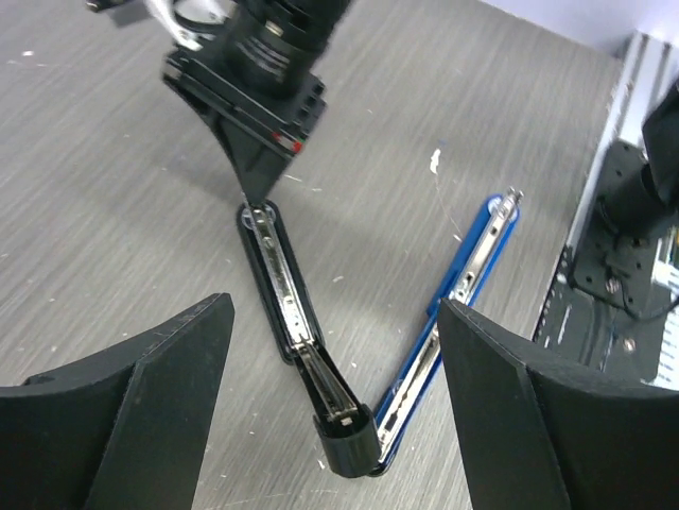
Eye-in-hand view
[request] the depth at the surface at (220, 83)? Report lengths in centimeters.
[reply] 25.4 centimeters.
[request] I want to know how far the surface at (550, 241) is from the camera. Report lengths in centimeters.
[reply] 41.1 centimeters from the camera.
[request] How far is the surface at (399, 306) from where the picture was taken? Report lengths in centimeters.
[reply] Estimated at 36.9 centimeters.
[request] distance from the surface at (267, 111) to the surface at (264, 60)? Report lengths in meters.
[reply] I'd say 0.030 meters.
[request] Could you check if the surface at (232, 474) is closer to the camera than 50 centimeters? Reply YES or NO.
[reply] YES
